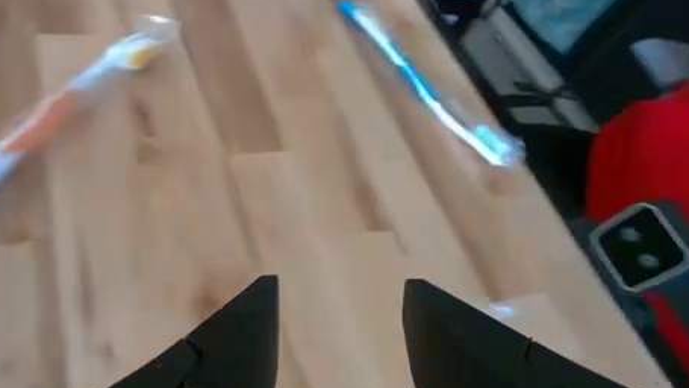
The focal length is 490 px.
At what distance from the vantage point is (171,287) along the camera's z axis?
0.727 feet

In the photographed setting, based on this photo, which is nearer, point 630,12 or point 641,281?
point 641,281

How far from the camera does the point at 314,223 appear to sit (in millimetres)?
273

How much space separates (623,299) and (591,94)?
2101mm

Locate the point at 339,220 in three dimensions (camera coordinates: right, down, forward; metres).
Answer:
(-0.003, 0.015, 0.282)

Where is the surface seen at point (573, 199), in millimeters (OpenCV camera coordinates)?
(161, 4, 364)

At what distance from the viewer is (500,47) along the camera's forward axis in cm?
241.1

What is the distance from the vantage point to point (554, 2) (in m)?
2.30

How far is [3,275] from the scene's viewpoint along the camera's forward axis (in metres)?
0.20

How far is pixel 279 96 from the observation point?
0.33 m

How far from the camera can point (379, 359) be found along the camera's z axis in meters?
0.24

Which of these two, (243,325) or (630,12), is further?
(630,12)

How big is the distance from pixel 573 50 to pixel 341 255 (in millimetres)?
2289

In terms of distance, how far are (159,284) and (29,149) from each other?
0.323 feet

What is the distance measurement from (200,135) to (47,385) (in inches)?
6.05

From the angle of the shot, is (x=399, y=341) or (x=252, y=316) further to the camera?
(x=399, y=341)

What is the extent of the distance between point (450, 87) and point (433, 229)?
0.482 ft

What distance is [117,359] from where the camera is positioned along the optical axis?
0.19m

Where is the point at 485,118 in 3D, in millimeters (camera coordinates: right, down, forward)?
(107, -57, 392)

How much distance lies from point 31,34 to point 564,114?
2.28m

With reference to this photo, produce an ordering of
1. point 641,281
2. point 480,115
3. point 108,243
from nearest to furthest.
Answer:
point 108,243 < point 641,281 < point 480,115

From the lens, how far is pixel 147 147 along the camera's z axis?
0.26 meters

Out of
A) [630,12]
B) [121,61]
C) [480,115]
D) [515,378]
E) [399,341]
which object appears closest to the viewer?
[515,378]
